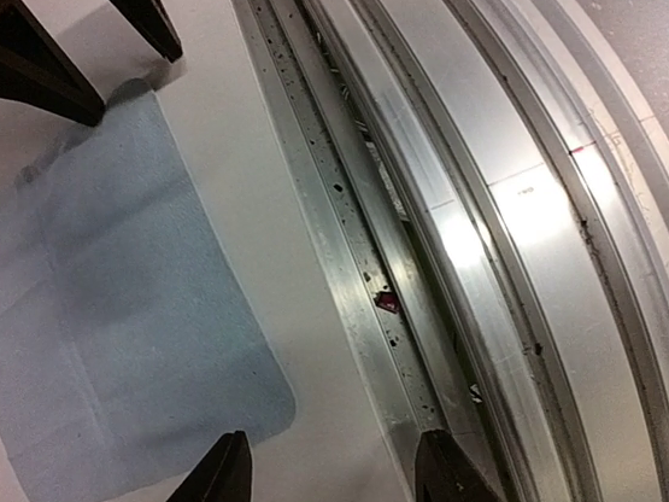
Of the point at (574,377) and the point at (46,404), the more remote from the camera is the point at (46,404).
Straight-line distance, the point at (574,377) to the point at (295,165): 104 mm.
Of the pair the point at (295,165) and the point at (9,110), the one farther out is the point at (9,110).
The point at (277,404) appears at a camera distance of 115 mm.
